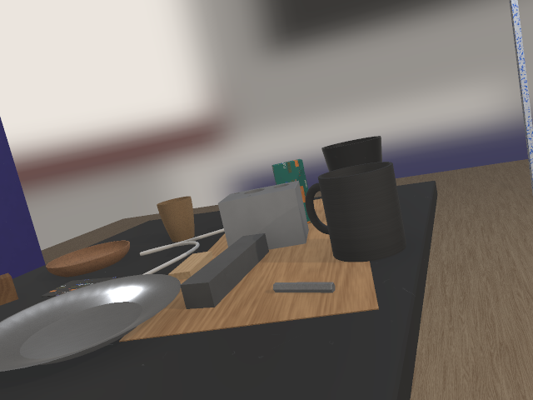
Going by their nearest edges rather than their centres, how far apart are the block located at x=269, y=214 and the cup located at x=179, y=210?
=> about 12.8 cm
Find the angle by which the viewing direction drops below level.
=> about 9 deg
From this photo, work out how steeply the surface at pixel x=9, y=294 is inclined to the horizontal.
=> about 90 deg
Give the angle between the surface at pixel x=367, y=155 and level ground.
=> about 83 deg
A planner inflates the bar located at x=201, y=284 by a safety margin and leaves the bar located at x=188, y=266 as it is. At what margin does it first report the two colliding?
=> about 4.3 cm
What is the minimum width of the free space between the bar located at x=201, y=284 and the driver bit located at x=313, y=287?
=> about 5.2 cm
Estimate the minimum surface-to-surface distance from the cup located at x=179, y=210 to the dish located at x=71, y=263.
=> about 6.2 cm
